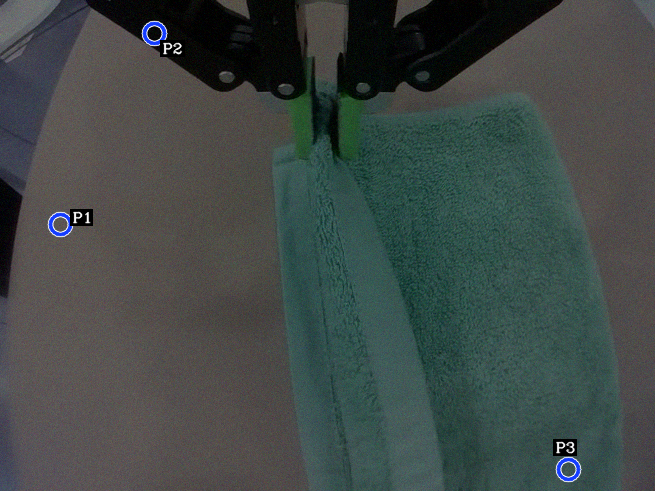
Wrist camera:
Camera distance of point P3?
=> 12.0 cm.
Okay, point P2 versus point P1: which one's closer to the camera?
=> Point P2.
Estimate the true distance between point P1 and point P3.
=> 34.4 cm.
